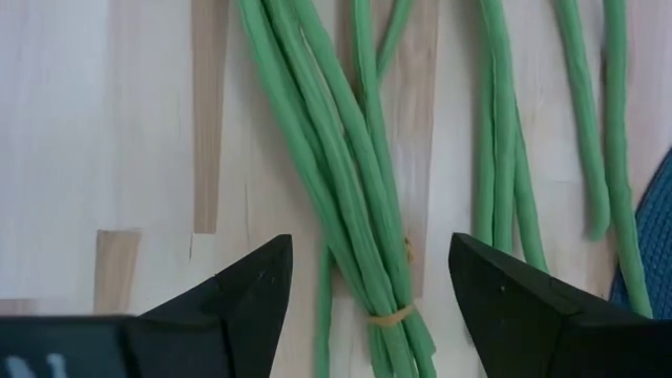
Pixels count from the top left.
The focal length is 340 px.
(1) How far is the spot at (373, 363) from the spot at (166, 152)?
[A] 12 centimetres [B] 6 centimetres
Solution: A
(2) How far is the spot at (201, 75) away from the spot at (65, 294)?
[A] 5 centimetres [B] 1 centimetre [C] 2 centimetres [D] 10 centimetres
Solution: D
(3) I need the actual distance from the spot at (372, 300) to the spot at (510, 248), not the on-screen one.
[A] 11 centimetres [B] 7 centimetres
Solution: B
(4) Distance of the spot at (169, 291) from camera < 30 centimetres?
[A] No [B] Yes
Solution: B
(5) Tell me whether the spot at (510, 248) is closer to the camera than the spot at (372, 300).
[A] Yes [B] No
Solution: B
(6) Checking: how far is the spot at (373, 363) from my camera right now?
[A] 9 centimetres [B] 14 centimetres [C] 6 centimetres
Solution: B
